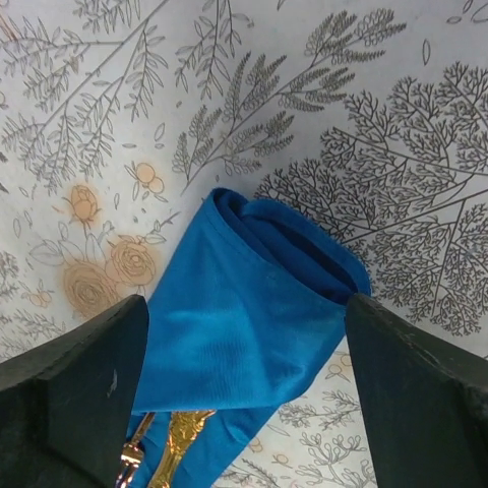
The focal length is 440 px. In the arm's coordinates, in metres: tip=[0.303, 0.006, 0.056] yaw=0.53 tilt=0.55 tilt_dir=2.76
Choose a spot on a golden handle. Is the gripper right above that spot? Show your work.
Golden handle: pixel (188, 421)
Where the gripper would land: (267, 273)
Gap right in the picture ≈ -0.052 m
Gap up in the picture ≈ -0.115 m
Picture right, in the arm's axes = (cos(yaw), sin(yaw)) = (cos(0.53), sin(0.53)) = (0.863, 0.506)
Picture up, in the arm's axes = (-sin(yaw), cos(yaw)) = (-0.506, 0.863)
Move = gap right · picture right + gap up · picture up = -0.052 · (0.863, 0.506) + (-0.115) · (-0.506, 0.863) = (0.013, -0.126) m
Goal = tip + move = (0.303, 0.006) + (0.013, -0.126) = (0.316, -0.120) m
Length of the move = √(0.013² + (-0.126)²) = 0.127 m
Lined up (within 0.02 m)? 0.127 ≥ 0.02, so no
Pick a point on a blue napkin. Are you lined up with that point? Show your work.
Blue napkin: pixel (260, 280)
Where the gripper would land: (267, 273)
Gap right in the picture ≈ -0.003 m
Gap up in the picture ≈ -0.004 m
Picture right, in the arm's axes = (cos(yaw), sin(yaw)) = (cos(0.53), sin(0.53)) = (0.863, 0.506)
Picture up, in the arm's axes = (-sin(yaw), cos(yaw)) = (-0.506, 0.863)
Move = gap right · picture right + gap up · picture up = -0.003 · (0.863, 0.506) + (-0.004) · (-0.506, 0.863) = (-0.001, -0.005) m
Goal = tip + move = (0.303, 0.006) + (-0.001, -0.005) = (0.302, 0.001) m
Length of the move = √((-0.001)² + (-0.005)²) = 0.005 m
Lined up (within 0.02 m)? 0.005 < 0.02, so yes
